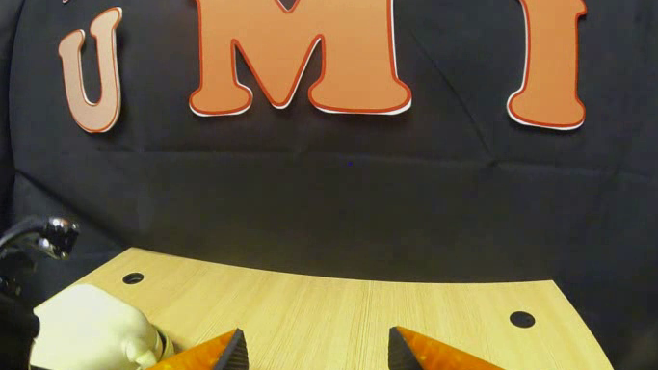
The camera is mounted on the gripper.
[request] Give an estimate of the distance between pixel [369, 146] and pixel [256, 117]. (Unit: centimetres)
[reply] around 18.3 cm
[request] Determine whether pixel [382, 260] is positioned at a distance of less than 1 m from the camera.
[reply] yes
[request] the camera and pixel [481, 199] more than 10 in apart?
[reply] yes
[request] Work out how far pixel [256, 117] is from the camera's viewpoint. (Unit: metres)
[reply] around 0.470 m
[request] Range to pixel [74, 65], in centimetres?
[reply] around 47.4 cm
